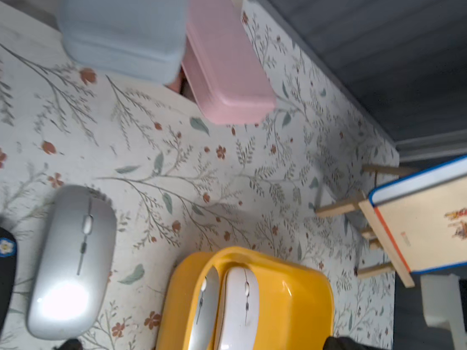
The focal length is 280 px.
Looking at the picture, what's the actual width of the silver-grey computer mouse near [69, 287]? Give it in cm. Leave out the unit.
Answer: 5.3
